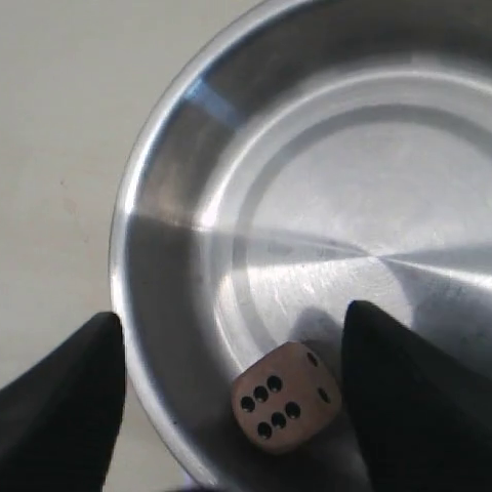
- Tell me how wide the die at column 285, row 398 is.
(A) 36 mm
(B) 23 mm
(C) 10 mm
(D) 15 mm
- (A)
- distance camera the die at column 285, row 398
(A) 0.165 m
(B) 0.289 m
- (A)
